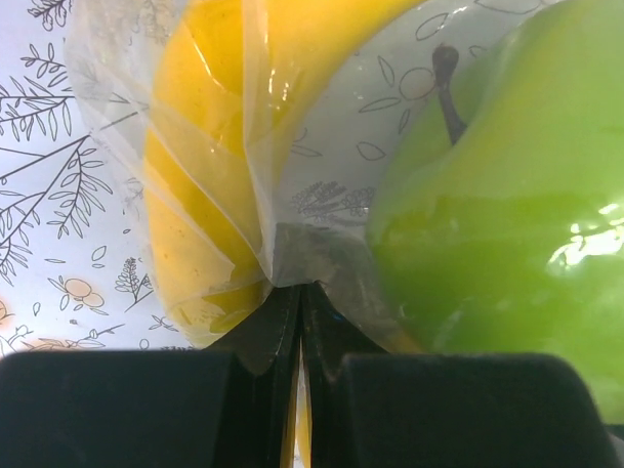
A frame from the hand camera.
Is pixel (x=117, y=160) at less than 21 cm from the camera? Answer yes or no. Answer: Yes
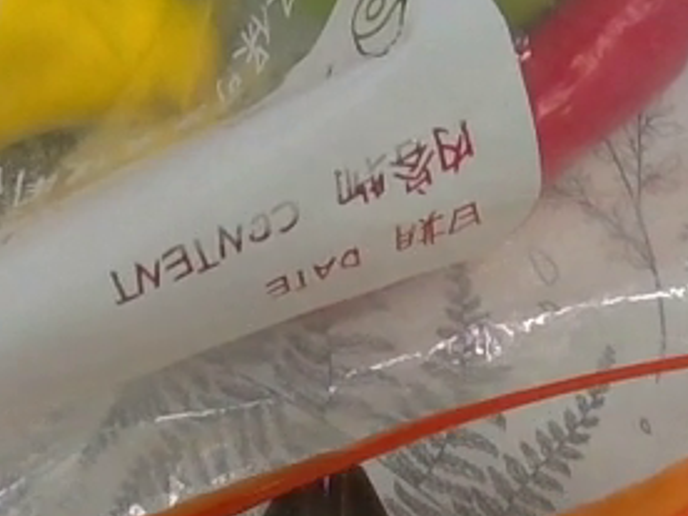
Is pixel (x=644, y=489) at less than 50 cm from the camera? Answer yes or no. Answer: Yes
